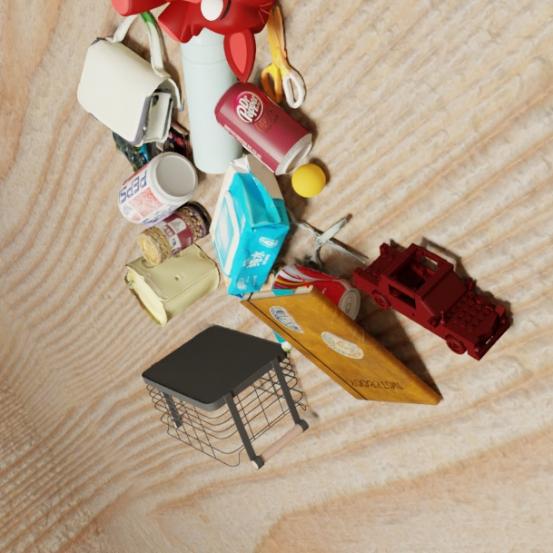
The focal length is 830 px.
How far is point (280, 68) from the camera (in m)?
0.942
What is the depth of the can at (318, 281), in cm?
107.3
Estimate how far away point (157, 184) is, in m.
1.189
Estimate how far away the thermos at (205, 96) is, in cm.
104.0
